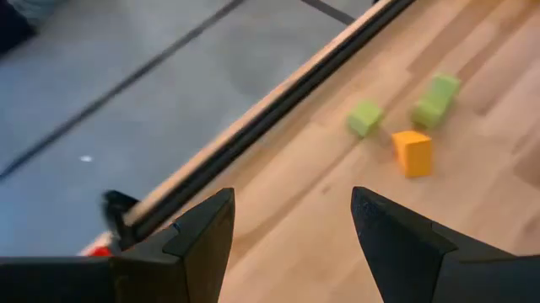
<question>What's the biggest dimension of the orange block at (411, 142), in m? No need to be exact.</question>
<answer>It comes to about 0.05 m.</answer>
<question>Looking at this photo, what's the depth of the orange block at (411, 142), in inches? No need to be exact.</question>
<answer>Roughly 12 in from the viewpoint.</answer>
